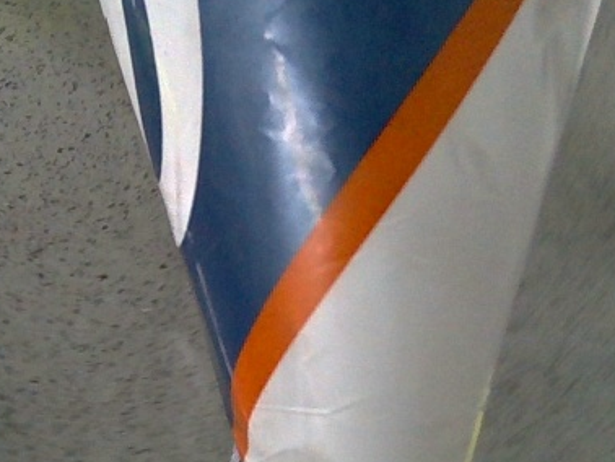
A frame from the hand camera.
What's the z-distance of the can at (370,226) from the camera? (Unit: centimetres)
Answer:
5.9cm
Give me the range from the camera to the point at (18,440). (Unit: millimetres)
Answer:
234mm
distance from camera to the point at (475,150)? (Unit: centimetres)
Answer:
6.0cm
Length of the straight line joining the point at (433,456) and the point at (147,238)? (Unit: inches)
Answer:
8.9in
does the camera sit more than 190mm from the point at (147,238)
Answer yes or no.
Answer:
yes
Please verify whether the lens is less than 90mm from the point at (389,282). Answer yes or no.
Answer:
yes
